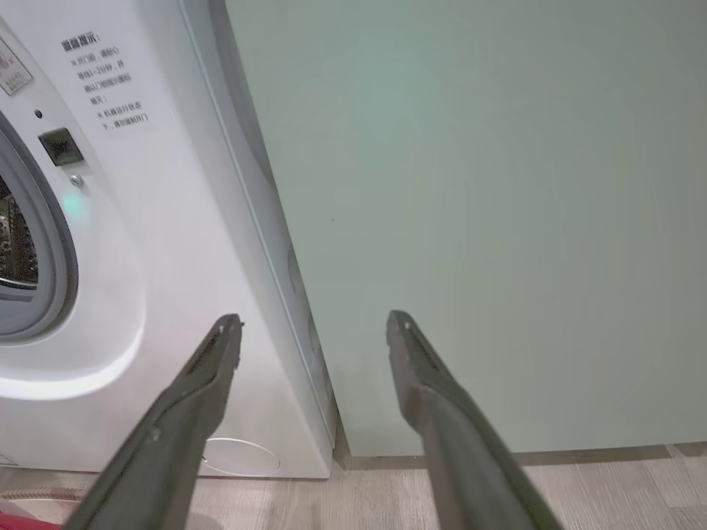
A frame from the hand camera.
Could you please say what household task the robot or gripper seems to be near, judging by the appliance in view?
Doing laundry
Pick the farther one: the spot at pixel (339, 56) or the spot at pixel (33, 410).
spot at pixel (33, 410)
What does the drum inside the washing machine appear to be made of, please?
Shiny metal
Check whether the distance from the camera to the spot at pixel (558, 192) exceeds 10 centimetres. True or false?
true
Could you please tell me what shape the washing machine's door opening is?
Round
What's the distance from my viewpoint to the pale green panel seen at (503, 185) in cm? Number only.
21.7
